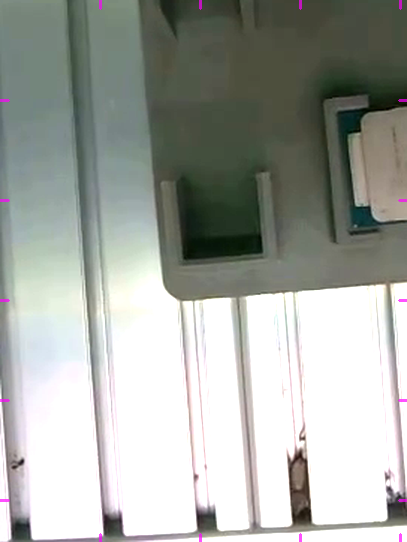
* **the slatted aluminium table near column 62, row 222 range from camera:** 254 millimetres.
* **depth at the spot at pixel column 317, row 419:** 254 millimetres.
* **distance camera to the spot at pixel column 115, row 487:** 267 millimetres.
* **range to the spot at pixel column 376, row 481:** 254 millimetres.
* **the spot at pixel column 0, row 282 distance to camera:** 260 millimetres.
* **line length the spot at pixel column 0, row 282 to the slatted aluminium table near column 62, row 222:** 37 millimetres.
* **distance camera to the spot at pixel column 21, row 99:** 250 millimetres.
